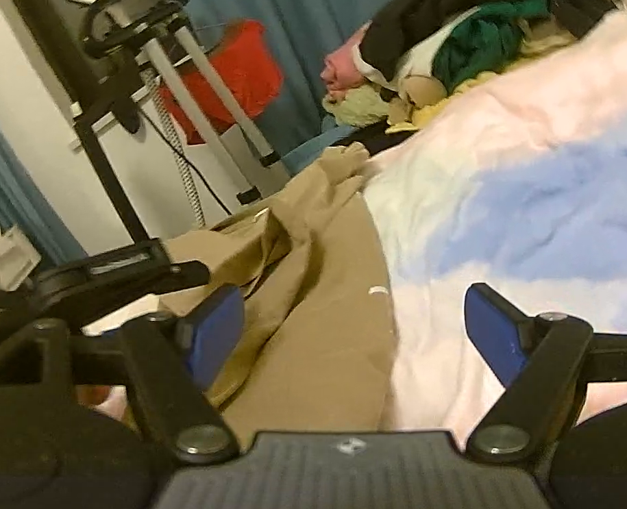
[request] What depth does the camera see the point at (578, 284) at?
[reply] about 26.3 centimetres
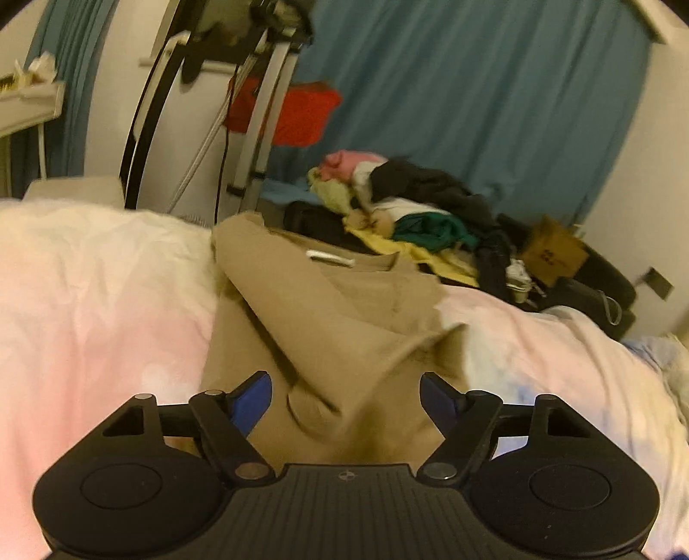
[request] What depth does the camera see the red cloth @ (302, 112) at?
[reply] about 79.2 centimetres
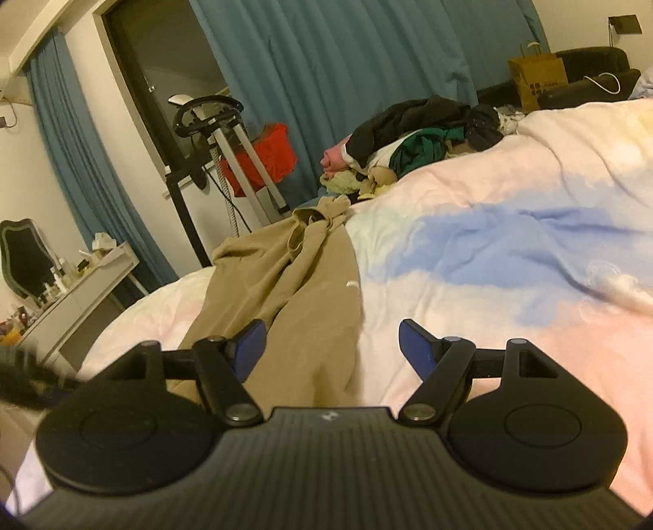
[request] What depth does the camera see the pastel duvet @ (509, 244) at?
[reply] about 25.9 centimetres
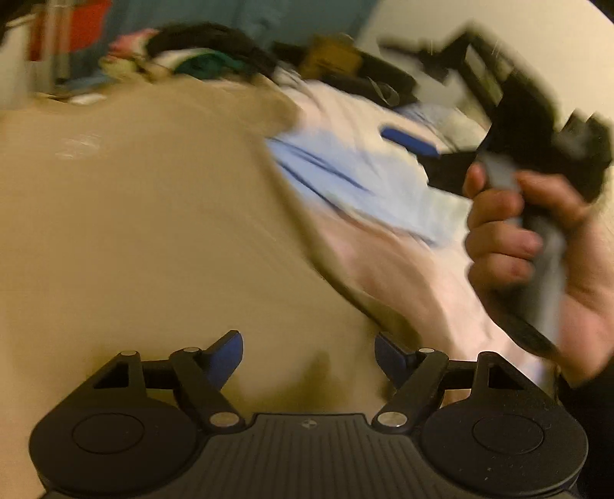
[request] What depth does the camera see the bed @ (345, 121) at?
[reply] about 52.4 centimetres
